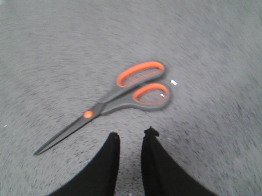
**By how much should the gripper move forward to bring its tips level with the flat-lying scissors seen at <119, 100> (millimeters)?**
146 millimeters.

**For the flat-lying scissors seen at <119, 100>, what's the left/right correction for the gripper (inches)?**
0.5 inches to the left.

